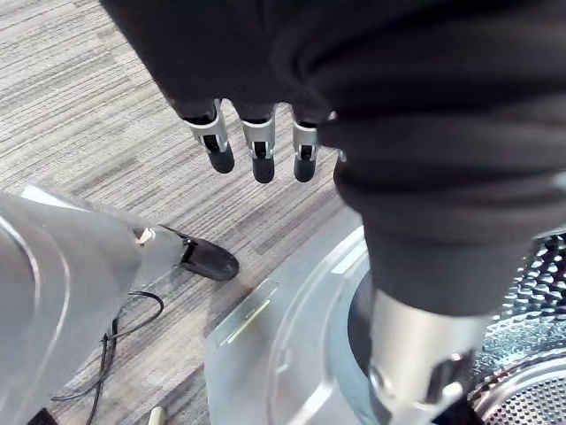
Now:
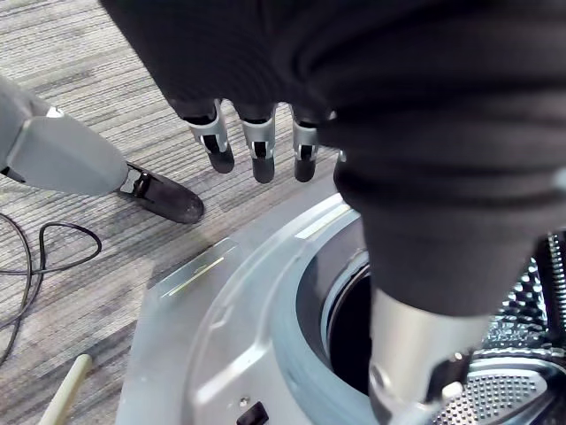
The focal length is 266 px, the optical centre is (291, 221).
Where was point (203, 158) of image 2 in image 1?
[236, 211]
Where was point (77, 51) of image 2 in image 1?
[122, 144]
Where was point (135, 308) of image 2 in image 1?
[196, 357]
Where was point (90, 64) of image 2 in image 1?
[134, 152]
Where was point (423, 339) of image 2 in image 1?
on the gripper
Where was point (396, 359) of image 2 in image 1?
on the gripper
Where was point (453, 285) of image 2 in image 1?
on the gripper
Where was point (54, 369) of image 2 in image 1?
out of view
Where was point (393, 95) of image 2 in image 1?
on the gripper
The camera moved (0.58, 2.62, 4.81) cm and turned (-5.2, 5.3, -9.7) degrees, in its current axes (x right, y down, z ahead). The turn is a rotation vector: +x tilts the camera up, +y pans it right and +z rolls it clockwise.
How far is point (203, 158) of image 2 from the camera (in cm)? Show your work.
Match in image 1: (236, 211)
Lens distortion: small
Without the rotation = (236, 211) rotated by (5.2, -5.3, 9.7) degrees = (214, 175)
Disparity in y = 175 - 158 = 17 px
Pixels from centre = 175 - 221 = -46 px
Depth = (focal length * move down - pixels from centre * move ahead) / disparity = (266 * 2.62 - (-46) * 4.81) / 17 = (696.92 - (-221.26)) / 17 = 918.18 / 17 = 54.0 cm
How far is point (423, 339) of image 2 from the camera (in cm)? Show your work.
Match in image 1: it moves with the camera, so can't triangulate
Depth by eye ~ 6.4 cm
